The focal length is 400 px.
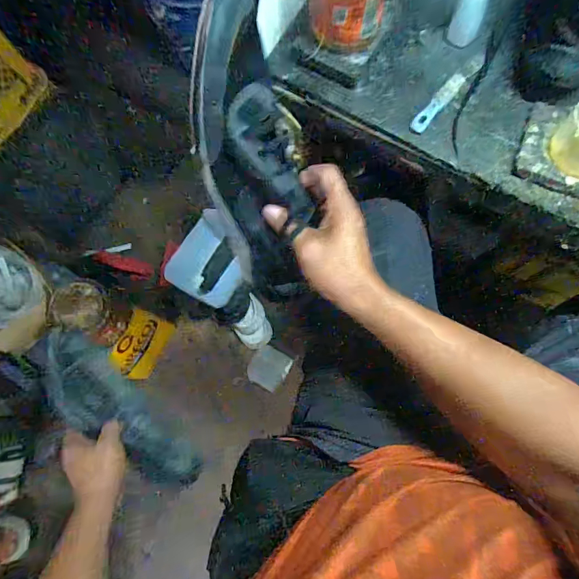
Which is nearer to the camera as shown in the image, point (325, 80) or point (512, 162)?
point (512, 162)

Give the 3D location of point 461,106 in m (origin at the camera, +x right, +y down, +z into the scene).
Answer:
(0.207, -0.215, 0.470)

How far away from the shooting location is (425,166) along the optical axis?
0.47 meters

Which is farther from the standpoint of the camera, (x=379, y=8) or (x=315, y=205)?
(x=379, y=8)

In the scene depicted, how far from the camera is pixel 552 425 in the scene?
298 millimetres

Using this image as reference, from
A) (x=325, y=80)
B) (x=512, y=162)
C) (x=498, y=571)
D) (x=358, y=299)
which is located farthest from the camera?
(x=325, y=80)

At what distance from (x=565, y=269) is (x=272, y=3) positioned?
0.45m

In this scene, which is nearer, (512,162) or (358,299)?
(358,299)

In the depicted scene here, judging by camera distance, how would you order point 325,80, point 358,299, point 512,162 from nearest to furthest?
point 358,299, point 512,162, point 325,80

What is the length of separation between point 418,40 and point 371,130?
136 millimetres

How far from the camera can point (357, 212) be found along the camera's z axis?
0.37 m

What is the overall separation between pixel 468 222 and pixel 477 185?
0.04 metres

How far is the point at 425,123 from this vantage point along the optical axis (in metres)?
0.46

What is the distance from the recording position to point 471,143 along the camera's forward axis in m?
0.46

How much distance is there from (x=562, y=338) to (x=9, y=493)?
1.08 m

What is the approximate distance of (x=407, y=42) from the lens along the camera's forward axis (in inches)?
20.04

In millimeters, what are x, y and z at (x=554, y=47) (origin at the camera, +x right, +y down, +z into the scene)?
(302, -273, 441)

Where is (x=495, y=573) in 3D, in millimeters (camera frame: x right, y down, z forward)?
(137, 188, 242)

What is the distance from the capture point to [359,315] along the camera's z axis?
0.36 meters

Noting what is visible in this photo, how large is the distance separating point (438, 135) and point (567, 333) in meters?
0.29

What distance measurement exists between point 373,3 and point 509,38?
0.17 metres

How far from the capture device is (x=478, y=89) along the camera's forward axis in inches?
18.68

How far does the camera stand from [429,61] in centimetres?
49.7
